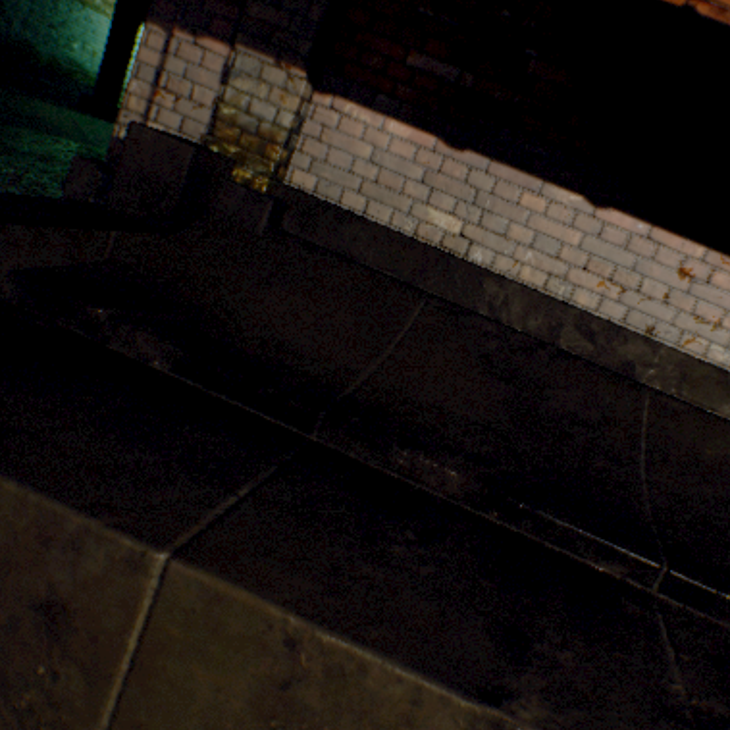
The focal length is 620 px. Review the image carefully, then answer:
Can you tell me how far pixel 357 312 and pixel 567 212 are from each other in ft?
4.13

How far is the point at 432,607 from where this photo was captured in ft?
4.96

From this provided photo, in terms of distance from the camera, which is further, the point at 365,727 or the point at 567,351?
the point at 567,351

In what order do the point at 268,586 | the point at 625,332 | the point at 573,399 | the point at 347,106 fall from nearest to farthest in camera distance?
1. the point at 268,586
2. the point at 573,399
3. the point at 625,332
4. the point at 347,106

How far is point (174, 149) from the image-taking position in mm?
3100

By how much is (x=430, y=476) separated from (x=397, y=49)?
2402mm

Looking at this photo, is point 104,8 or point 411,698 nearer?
point 411,698

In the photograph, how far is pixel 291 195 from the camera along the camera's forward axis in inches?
137

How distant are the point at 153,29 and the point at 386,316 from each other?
2239mm

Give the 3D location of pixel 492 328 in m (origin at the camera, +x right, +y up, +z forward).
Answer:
(0.67, 0.19, 3.15)

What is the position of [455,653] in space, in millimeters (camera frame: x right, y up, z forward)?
(208, -640, 1380)

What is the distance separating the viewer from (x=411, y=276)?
11.1 ft

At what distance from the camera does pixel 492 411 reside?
266 cm

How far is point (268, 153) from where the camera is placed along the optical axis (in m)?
3.40

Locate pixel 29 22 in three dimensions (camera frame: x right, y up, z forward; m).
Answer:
(-6.73, 7.06, 13.59)

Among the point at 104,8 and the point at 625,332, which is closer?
the point at 625,332

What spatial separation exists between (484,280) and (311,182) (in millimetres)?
1144

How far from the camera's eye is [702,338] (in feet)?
10.1

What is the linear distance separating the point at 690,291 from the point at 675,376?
463mm

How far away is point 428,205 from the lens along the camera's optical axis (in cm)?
338

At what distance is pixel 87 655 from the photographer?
149 centimetres

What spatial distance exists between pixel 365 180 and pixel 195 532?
8.02ft

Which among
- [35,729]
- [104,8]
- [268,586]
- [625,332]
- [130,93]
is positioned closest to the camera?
[268,586]
